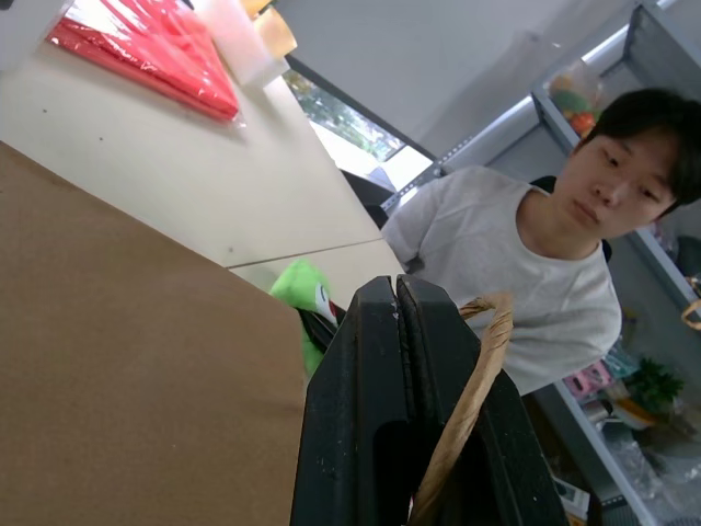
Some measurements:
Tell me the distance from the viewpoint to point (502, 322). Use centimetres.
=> About 7.4 cm
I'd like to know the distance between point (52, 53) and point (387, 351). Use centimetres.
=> About 37.8 cm
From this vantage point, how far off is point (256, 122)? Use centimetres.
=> About 55.1 cm
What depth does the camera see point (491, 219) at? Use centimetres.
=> About 79.4 cm
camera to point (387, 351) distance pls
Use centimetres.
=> About 6.7 cm
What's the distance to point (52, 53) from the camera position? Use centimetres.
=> About 31.6 cm
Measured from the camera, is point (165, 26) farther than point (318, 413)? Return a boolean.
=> True
